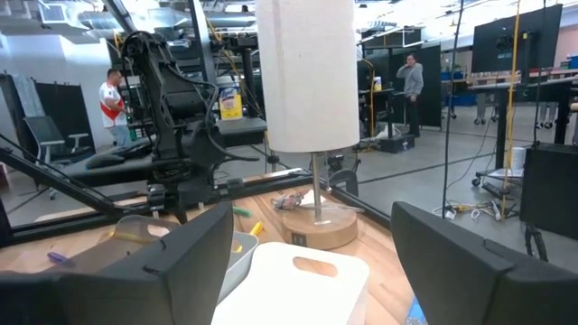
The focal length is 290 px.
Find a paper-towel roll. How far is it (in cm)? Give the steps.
Position in the image: (308, 57)
Endpoints: (262, 77), (356, 71)
Apparent size = sqrt((356 - 262)^2 + (77 - 71)^2) = 94 px
Actual size: about 13.8 cm
Distance from the camera = focal length * actual size / apparent size = 290 * 13.8 / 94 = 42.6 cm
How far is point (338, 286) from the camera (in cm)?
32.3
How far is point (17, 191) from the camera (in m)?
4.43
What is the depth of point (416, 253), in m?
0.09
